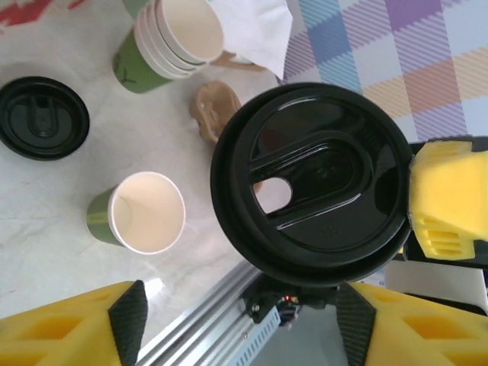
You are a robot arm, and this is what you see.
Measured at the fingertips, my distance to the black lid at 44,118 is 346 millimeters.
